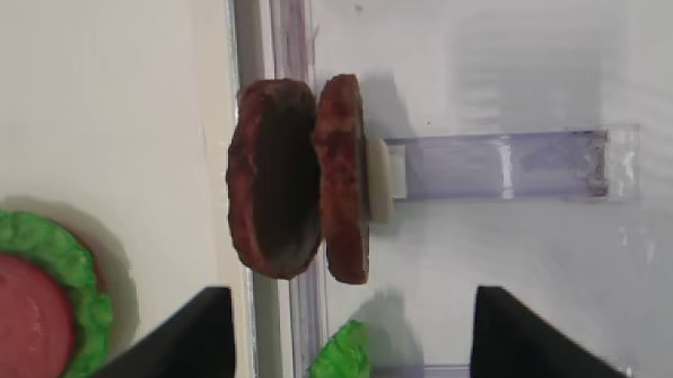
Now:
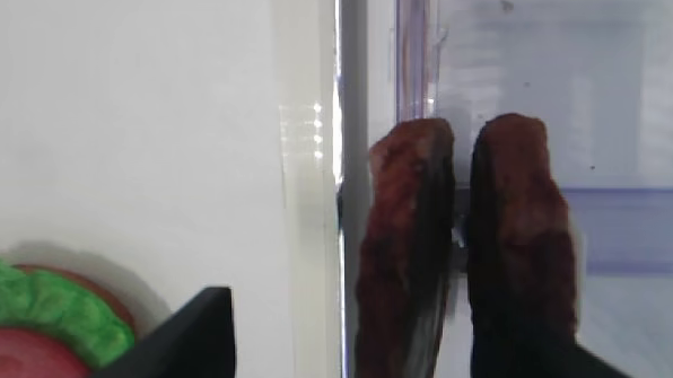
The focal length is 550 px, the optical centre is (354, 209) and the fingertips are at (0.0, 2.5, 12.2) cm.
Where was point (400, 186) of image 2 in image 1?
[250, 109]
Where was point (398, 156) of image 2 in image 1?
[251, 93]
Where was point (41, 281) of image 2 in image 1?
[21, 218]
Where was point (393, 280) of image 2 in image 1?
[246, 166]
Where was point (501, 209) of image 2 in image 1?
[316, 123]
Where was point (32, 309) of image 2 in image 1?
[13, 240]
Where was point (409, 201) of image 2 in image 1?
[256, 117]
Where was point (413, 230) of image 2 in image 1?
[259, 134]
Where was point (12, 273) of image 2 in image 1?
out of view
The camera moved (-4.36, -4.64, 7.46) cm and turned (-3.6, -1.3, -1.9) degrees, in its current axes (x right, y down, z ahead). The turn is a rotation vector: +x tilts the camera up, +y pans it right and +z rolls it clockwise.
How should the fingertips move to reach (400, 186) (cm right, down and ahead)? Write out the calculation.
Same point in image 1: (250, 109)
Lens distortion: small
Corrected for the turn = (250, 109) rotated by (3.6, 1.3, 1.9) degrees = (266, 70)
Shift in x = 266 - 400 = -134 px
Pixels from centre = 266 - 354 = -88 px
Depth = (focal length × move right - pixels from centre × move ahead) / shift = (550 × (-4.36) - (-88) × 7.46) / (-134) = (-2398 - (-656.48)) / (-134) = -1741.52 / (-134) = 13.0 cm
Right of the camera = (x - centre x) × depth / focal length = (400 - 354) × 13.0 / 550 = 1.1 cm
Down from the camera = (y - centre y) × depth / focal length = (186 - 209) × 13.0 / 550 = -0.5 cm
Offset = (right, down, depth) - fingertips = (1.1, -0.5, 13.0) - (0.0, 2.5, 12.2) = (1.1, -3.0, 0.8) cm
If I closed now, would that point be between the fingertips? no
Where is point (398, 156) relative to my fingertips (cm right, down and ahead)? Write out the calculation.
Same point in image 1: (251, 93)
Lens distortion: small
Corrected for the turn = (251, 93) rotated by (3.6, 1.3, 1.9) degrees = (267, 54)
Shift in x = 267 - 398 = -131 px
Pixels from centre = 267 - 354 = -87 px
Depth = (focal length × move right - pixels from centre × move ahead) / shift = (550 × (-4.36) - (-87) × 7.46) / (-131) = (-2398 - (-649.02)) / (-131) = -1748.98 / (-131) = 13.4 cm
Right of the camera = (x - centre x) × depth / focal length = (398 - 354) × 13.4 / 550 = 1.1 cm
Down from the camera = (y - centre y) × depth / focal length = (156 - 209) × 13.4 / 550 = -1.3 cm
Offset = (right, down, depth) - fingertips = (1.1, -1.3, 13.4) - (0.0, 2.5, 12.2) = (1.1, -3.8, 1.2) cm
If I closed now, would that point be between the fingertips? no
